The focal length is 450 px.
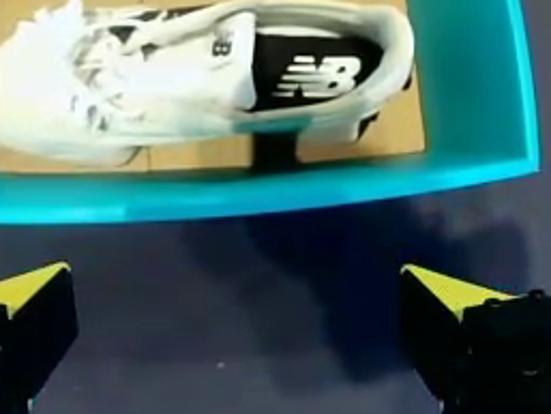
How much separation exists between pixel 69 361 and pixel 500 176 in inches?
13.57

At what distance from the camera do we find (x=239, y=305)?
13.66 inches

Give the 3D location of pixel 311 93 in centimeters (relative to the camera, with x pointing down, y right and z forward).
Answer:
(-7.3, 2.4, 28.5)

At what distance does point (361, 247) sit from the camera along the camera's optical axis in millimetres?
351

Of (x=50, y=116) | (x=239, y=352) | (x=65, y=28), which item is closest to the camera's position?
(x=65, y=28)

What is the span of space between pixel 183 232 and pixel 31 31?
18.1 centimetres

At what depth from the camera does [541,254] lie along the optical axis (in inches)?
14.74

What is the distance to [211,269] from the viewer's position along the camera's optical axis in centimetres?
34.0

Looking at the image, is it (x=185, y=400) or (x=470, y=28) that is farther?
(x=185, y=400)

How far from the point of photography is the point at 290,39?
0.910 ft

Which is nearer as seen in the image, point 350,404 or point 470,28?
point 470,28

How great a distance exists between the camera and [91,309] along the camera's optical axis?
33.6cm

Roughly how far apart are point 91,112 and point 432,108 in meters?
0.237

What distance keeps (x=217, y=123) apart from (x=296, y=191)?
0.184 ft

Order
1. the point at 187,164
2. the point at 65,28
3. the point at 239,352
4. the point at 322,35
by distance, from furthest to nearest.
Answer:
the point at 239,352 > the point at 187,164 > the point at 322,35 > the point at 65,28

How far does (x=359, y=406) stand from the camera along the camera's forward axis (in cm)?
37.4

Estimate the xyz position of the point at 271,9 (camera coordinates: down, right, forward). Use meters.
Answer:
(-0.112, -0.001, 0.240)

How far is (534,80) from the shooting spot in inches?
13.77

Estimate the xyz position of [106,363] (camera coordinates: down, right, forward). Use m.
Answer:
(0.136, -0.135, 0.344)

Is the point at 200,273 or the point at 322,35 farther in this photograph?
the point at 200,273

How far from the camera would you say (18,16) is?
0.291 metres

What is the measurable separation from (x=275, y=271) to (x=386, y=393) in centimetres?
16.0

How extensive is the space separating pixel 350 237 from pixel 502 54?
0.593 feet
